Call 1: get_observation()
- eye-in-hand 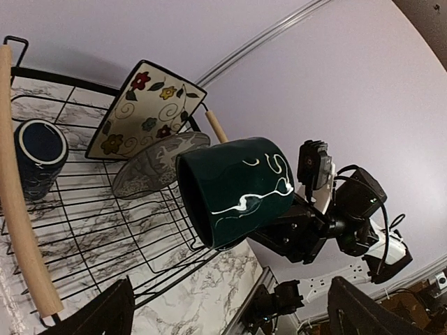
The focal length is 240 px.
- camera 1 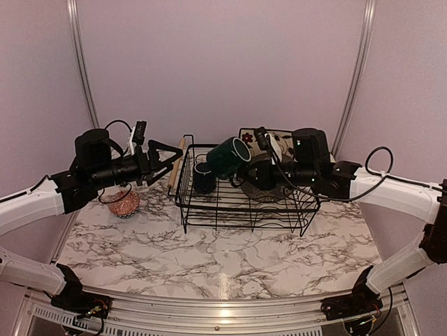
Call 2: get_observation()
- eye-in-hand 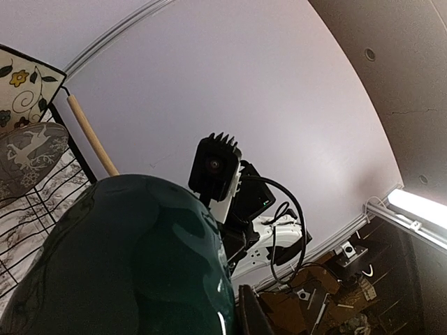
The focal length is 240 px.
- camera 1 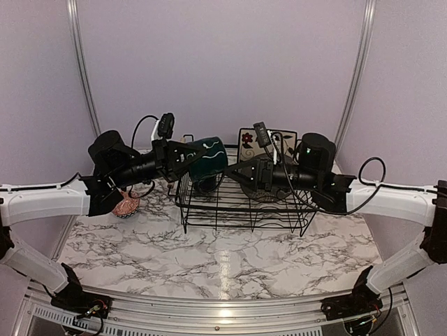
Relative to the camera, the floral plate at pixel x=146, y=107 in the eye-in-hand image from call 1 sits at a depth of 41.9 centimetres.
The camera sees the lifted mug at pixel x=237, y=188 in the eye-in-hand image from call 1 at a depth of 18.2 centimetres.
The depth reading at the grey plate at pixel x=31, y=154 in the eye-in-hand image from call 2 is 29.8 centimetres.
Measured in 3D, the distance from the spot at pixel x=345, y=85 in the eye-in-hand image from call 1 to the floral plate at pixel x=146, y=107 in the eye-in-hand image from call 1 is 62.3 centimetres.
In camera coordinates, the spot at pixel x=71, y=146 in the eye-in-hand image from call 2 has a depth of 39.2 centimetres.
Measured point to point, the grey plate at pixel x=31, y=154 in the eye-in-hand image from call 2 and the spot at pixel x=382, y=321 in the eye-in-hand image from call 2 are 495.3 centimetres apart.
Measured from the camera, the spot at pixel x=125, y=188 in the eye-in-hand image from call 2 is 9.0 centimetres away.
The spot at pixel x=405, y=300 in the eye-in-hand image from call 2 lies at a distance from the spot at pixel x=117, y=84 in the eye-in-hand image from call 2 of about 498.0 centimetres.
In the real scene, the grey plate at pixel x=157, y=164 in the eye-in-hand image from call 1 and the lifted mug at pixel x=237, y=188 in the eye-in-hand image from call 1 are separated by 30.1 centimetres, point to point.
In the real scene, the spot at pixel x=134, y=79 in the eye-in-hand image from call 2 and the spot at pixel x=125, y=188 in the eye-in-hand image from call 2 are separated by 70.4 centimetres, point to point.
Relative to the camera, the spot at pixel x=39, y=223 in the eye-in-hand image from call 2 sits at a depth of 36.6 centimetres.
